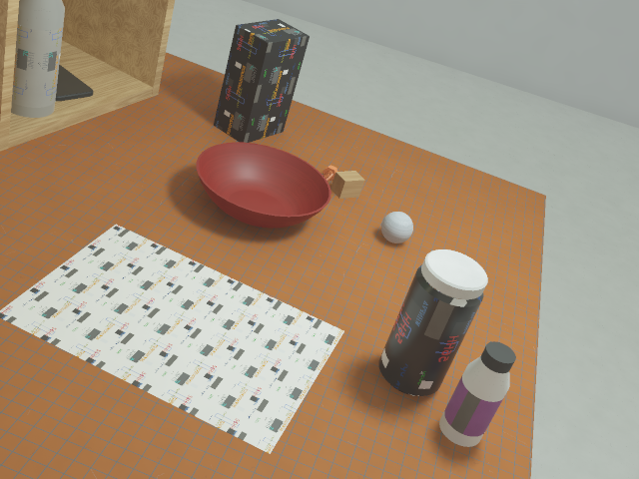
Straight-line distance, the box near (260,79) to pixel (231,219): 236 millimeters.
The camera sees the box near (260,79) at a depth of 1146 millimeters.
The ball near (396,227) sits 1059 millimeters from the camera.
